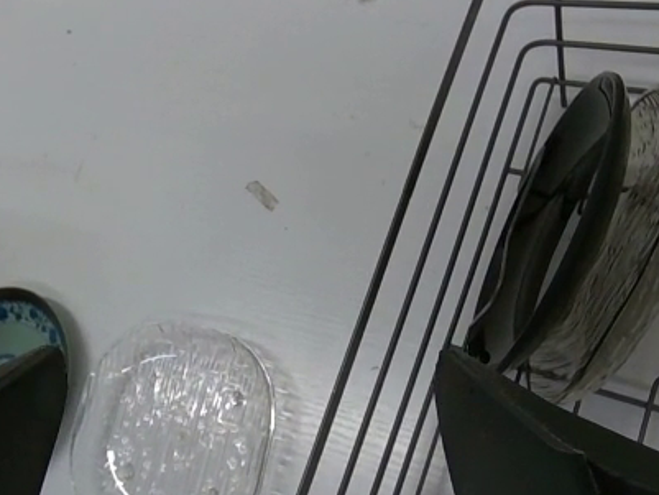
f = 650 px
> What is the direct line distance between point [273, 380] and point [452, 298] in cm?
12.1 centimeters
> Distance of point [332, 438] from the lens in cm?
37.8 centimeters
> For the log: distance between point [237, 436] and point [211, 423] in cm?
2.1 centimeters
> Is point [452, 298] at less than 70 centimeters from the camera? Write 1 for yes and 0 for no.
1
> I'd like to know the distance between point [462, 278] and point [544, 199]. Measure in cm.
9.4 centimeters
